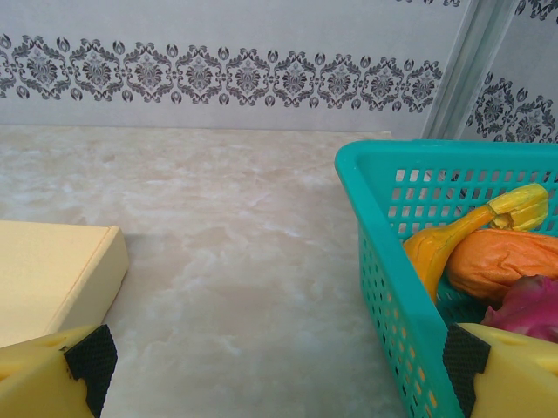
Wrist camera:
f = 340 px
I need the actual distance from the spot at x=227, y=66 to the spot at x=318, y=206, not the on-screen one.
A: 120 mm
B: 695 mm
C: 215 mm
D: 387 mm
C
Need the closer of the spot at x=318, y=206 and the spot at x=94, y=279 to the camera.
A: the spot at x=318, y=206
B: the spot at x=94, y=279
B
Check whether the distance from the camera to the spot at x=76, y=394 is below 40 mm.
A: No
B: Yes
A
Please determine how far apart the spot at x=199, y=76 and the spot at x=245, y=285 are.
A: 286 mm
B: 611 mm
A
Is the distance from the camera to the spot at x=75, y=138 greater than the distance to the spot at x=245, y=285?
A: No
B: Yes
B
